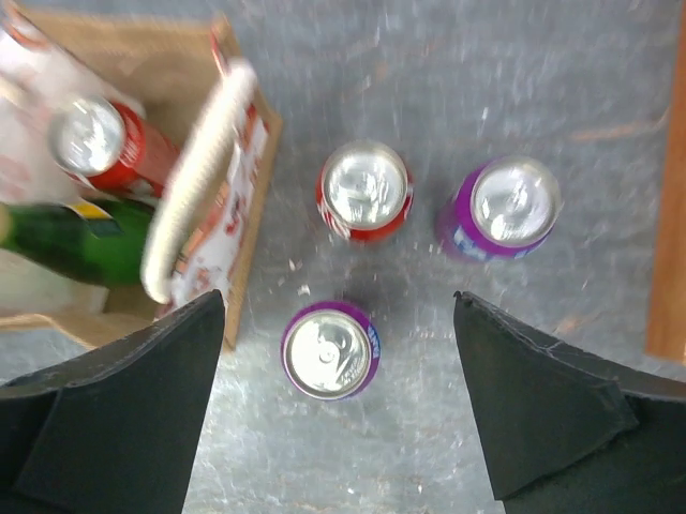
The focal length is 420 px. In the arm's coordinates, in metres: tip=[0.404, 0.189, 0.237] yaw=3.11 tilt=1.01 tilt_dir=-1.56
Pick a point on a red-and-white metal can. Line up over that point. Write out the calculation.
Red-and-white metal can: at (364, 193)
Going straight down, the gripper lands at: (350, 307)
Offset right in the picture ≈ 0.009 m
Offset up in the picture ≈ 0.071 m
Picture right, in the arm's axes = (cos(yaw), sin(yaw)) = (cos(3.11), sin(3.11)) = (-1.000, 0.032)
Picture up, in the arm's axes = (-sin(yaw), cos(yaw)) = (-0.032, -1.000)
Move = offset right * picture right + offset up * picture up = 0.009 * (-1.000, 0.032) + 0.071 * (-0.032, -1.000) = (-0.011, -0.071) m
Goal = tip + move = (0.404, 0.189) + (-0.011, -0.071) = (0.393, 0.118) m
Distance to move = sqrt((-0.011)^2 + (-0.071)^2) = 0.072 m
Lined up to begin with (within 0.02 m)? 0.072 >= 0.02, so no
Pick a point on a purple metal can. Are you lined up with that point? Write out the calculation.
Purple metal can: at (330, 351)
Going straight down, the gripper lands at: (350, 307)
Offset right in the picture ≈ -0.012 m
Offset up in the picture ≈ -0.026 m
Picture right, in the arm's axes = (cos(yaw), sin(yaw)) = (cos(3.11), sin(3.11)) = (-1.000, 0.032)
Picture up, in the arm's axes = (-sin(yaw), cos(yaw)) = (-0.032, -1.000)
Move = offset right * picture right + offset up * picture up = -0.012 * (-1.000, 0.032) + (-0.026) * (-0.032, -1.000) = (0.013, 0.026) m
Goal = tip + move = (0.404, 0.189) + (0.013, 0.026) = (0.417, 0.215) m
Distance to move = sqrt(0.013^2 + 0.026^2) = 0.029 m
Lined up (within 0.02 m)? 0.029 >= 0.02, so no
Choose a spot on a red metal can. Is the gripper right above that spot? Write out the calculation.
Red metal can: at (91, 134)
Going straight down, the gripper lands at: (350, 307)
Offset right in the picture ≈ -0.171 m
Offset up in the picture ≈ 0.113 m
Picture right, in the arm's axes = (cos(yaw), sin(yaw)) = (cos(3.11), sin(3.11)) = (-1.000, 0.032)
Picture up, in the arm's axes = (-sin(yaw), cos(yaw)) = (-0.032, -1.000)
Move = offset right * picture right + offset up * picture up = -0.171 * (-1.000, 0.032) + 0.113 * (-0.032, -1.000) = (0.167, -0.118) m
Goal = tip + move = (0.404, 0.189) + (0.167, -0.118) = (0.571, 0.071) m
Distance to move = sqrt(0.167^2 + (-0.118)^2) = 0.204 m
Lined up (within 0.02 m)? 0.204 >= 0.02, so no
